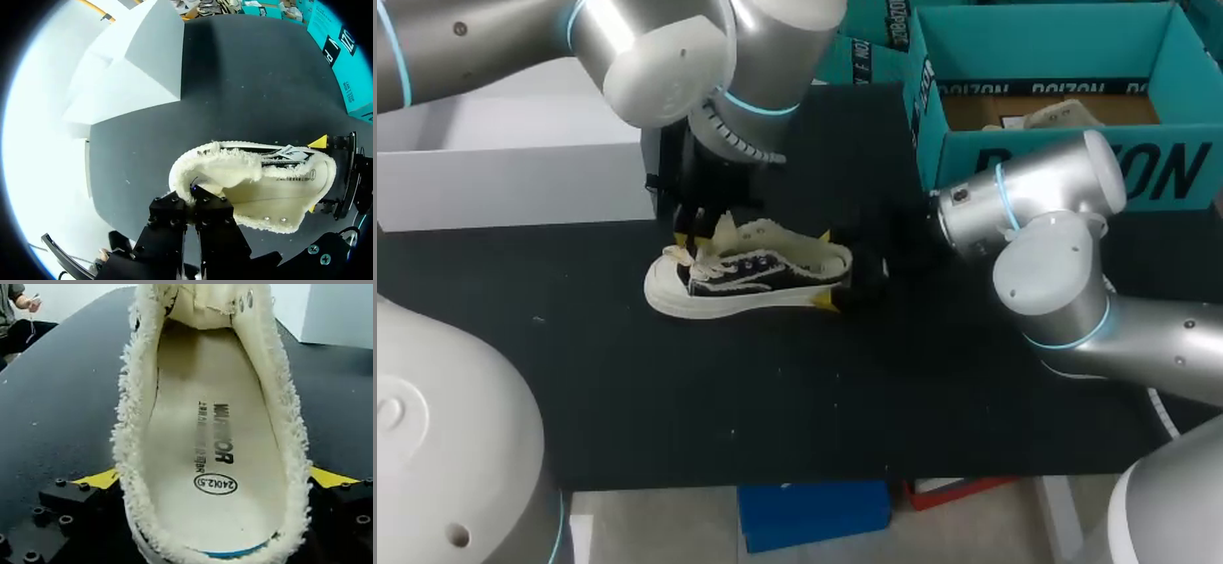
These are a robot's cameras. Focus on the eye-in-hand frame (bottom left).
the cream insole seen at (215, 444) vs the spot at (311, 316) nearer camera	the cream insole seen at (215, 444)
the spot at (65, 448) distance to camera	14.4 cm
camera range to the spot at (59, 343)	27.7 cm
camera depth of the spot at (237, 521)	7.9 cm
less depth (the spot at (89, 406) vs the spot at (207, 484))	the spot at (207, 484)
